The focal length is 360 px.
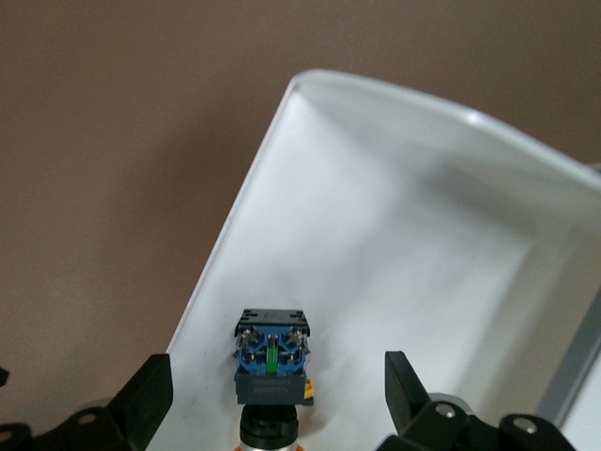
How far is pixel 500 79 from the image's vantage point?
0.414m

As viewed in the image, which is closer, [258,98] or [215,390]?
[215,390]

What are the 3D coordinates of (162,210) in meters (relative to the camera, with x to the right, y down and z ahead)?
(-0.152, -0.017, 0.394)

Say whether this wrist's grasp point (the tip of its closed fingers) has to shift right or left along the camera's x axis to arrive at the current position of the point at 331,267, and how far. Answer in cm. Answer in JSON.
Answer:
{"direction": "right", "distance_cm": 2.9}

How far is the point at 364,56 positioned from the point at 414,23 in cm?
6.8

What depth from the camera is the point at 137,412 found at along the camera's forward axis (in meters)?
0.118

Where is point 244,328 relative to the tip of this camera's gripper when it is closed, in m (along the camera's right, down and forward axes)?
(-0.021, -0.005, 0.033)

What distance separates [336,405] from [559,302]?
15.7 centimetres

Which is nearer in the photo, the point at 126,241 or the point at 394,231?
the point at 394,231

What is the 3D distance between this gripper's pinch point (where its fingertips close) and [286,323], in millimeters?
37

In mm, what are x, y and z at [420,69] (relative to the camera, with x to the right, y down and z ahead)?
(132, -177, 406)

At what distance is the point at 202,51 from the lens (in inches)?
15.17

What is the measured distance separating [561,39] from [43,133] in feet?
1.916

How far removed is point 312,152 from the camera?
0.713 feet

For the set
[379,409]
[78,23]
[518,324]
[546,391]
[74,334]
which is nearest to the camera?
[546,391]

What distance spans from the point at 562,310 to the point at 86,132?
0.442 m

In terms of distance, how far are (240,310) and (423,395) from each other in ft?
0.431

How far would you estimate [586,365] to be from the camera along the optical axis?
191 mm

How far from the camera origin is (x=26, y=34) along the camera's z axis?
1.207ft

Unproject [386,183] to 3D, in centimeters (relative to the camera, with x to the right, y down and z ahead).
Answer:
(5.4, -2.8, 23.3)

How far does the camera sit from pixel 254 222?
0.706 feet

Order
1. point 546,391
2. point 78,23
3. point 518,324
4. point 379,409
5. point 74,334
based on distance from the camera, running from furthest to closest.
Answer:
point 74,334
point 78,23
point 379,409
point 518,324
point 546,391

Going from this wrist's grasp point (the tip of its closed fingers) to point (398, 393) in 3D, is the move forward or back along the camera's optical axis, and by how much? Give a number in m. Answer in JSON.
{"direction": "back", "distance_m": 0.036}

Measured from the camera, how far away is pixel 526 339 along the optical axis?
0.223m

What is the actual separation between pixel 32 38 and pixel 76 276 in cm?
24.9

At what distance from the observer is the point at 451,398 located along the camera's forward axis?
0.207 metres
